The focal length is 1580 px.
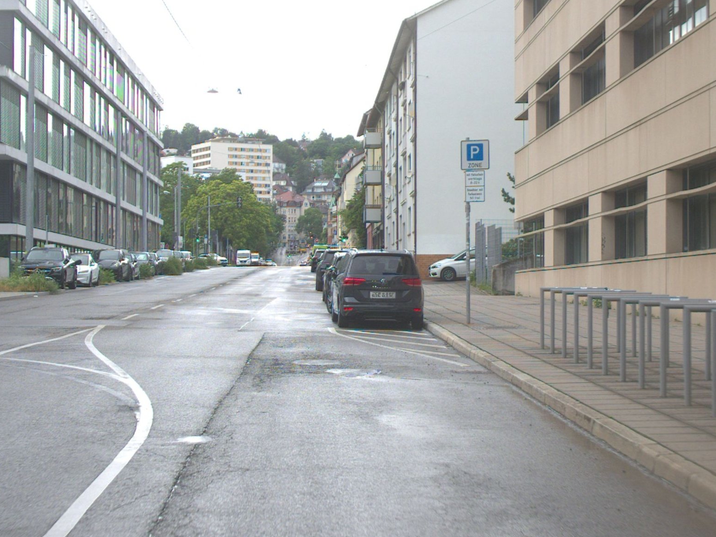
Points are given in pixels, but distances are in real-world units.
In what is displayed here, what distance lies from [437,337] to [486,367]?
725 cm

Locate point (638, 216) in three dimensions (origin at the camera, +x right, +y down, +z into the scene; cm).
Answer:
(699, -129, 3956)

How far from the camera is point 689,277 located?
3170 cm

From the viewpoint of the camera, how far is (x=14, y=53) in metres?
74.1

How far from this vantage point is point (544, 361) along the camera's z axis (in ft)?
68.2

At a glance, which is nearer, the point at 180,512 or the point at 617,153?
the point at 180,512

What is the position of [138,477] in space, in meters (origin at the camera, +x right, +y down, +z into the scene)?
(-1.48, 1.41, 10.69)

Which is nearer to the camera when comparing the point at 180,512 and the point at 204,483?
the point at 180,512

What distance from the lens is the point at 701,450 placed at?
11457mm

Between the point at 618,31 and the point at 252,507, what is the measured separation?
109 feet

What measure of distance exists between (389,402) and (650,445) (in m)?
4.60

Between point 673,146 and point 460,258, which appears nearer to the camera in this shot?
point 673,146

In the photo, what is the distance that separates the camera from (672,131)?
33.1 m

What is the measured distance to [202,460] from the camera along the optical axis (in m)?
11.5

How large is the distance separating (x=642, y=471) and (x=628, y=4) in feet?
90.2

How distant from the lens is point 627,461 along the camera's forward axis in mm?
12366

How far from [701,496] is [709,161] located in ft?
70.1

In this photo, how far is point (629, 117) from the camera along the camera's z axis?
3795cm

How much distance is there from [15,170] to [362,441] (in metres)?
66.2

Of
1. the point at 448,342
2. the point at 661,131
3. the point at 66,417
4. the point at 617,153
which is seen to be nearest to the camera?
the point at 66,417

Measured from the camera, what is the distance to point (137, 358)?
2188 cm

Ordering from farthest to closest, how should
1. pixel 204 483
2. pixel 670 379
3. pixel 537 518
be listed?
pixel 670 379 → pixel 204 483 → pixel 537 518

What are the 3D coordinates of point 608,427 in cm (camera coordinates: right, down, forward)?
(210, 132, 1330)
